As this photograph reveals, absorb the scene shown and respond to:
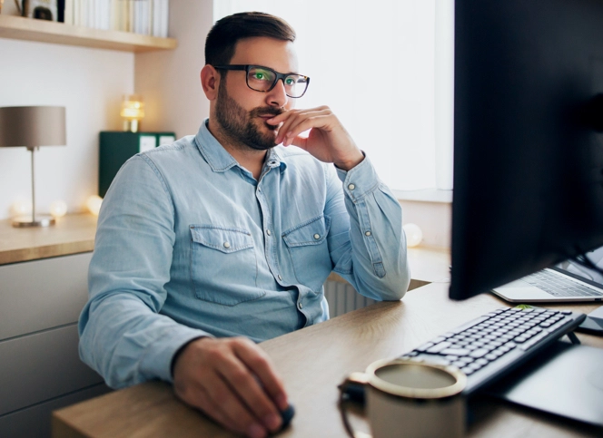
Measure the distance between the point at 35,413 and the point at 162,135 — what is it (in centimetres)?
136

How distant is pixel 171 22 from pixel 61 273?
4.90ft

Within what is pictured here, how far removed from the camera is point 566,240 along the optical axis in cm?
81

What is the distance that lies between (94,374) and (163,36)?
165 centimetres

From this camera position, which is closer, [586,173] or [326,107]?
[586,173]

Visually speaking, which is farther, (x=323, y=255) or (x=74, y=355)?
(x=74, y=355)

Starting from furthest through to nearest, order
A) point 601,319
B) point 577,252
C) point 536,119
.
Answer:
1. point 601,319
2. point 577,252
3. point 536,119

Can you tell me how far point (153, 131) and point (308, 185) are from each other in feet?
5.87

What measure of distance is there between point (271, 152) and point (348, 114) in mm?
1002

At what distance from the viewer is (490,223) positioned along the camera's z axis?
2.10 feet

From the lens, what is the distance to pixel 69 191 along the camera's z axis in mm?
2809

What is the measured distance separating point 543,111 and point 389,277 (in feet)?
1.96

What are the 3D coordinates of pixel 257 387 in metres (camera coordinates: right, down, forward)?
(-0.04, 0.17, 0.61)

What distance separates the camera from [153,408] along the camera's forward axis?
676mm

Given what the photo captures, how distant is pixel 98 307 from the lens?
917mm

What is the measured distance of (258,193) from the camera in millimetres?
1373

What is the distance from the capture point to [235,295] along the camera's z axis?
125cm

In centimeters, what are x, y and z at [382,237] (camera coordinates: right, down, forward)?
(17, 4, 130)

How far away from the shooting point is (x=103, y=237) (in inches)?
41.5

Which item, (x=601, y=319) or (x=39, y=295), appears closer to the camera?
(x=601, y=319)

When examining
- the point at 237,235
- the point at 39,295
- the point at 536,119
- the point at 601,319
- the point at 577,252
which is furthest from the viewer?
the point at 39,295

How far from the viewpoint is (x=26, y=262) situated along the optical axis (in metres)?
1.95

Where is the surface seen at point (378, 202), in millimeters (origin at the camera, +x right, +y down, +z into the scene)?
(164, -35, 1294)
